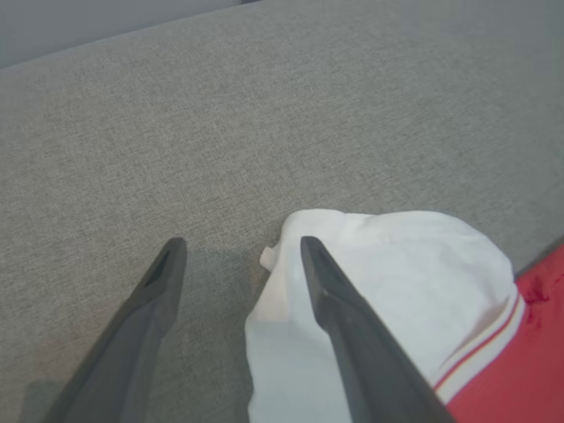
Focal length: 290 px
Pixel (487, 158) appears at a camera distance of 0.21 metres.
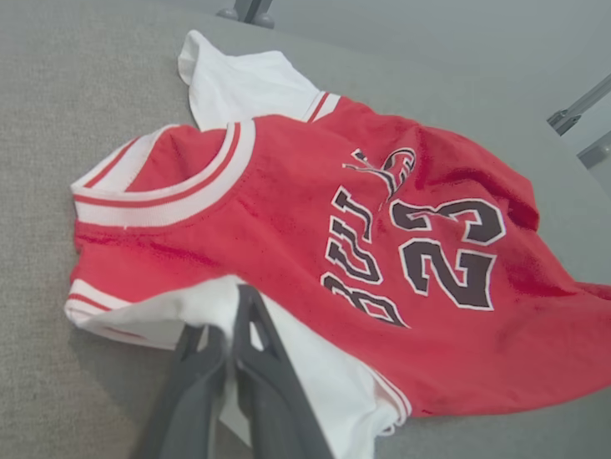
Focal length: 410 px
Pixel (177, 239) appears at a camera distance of 0.20 metres.
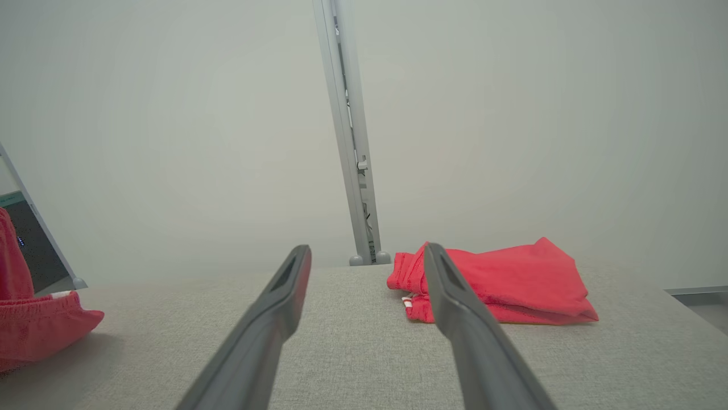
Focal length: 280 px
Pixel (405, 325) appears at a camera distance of 0.30 metres.
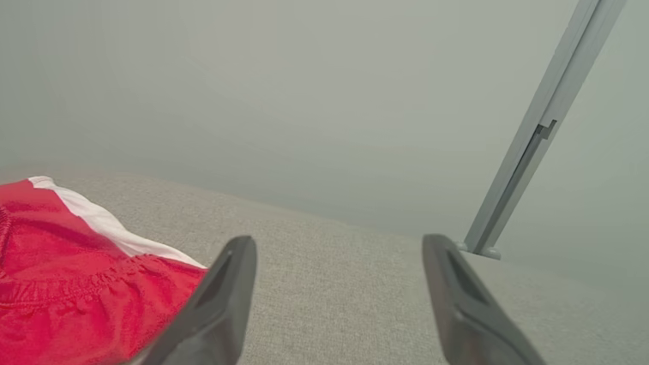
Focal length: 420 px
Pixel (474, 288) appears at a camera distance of 0.08 metres.
